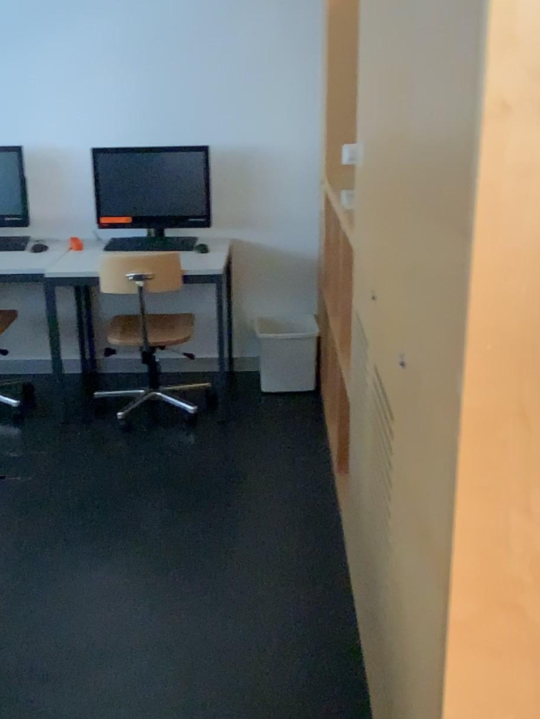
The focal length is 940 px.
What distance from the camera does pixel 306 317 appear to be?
4897 millimetres

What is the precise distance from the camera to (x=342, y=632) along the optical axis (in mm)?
2704

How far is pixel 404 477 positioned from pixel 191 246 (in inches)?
113

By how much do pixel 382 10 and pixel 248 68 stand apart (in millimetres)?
2859

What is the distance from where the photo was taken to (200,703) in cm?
240

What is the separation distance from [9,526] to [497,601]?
2.42m

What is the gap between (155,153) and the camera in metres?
4.66

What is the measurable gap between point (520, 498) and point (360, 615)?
1.19 meters

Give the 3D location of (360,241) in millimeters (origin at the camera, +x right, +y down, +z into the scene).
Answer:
(216, -283, 2303)

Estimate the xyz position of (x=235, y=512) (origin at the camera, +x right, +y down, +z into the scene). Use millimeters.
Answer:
(-127, 569, 3470)

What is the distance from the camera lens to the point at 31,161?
484 cm

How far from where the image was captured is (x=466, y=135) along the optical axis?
3.90ft

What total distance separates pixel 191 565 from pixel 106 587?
0.30 metres

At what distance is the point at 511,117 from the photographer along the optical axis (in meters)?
1.13

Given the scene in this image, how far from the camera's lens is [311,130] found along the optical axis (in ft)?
15.8

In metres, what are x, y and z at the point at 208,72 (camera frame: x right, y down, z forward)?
(-0.30, -1.41, 4.71)

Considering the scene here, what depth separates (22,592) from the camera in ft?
9.59
